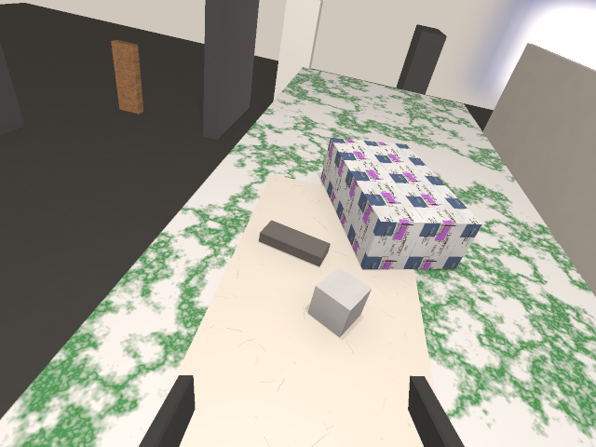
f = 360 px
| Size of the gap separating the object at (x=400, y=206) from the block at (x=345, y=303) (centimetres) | 6.2 |
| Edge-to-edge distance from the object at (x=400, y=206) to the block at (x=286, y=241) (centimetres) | 3.6 |
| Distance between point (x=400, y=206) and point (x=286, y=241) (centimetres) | 14.2 |
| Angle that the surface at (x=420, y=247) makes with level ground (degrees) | 90 |
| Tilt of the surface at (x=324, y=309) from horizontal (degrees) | 90 |
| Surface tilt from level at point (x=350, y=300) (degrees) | 1 |
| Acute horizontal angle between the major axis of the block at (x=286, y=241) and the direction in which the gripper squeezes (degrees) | 23 |
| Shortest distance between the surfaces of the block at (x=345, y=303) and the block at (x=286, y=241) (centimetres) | 4.0 |
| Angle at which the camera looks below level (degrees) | 36 |
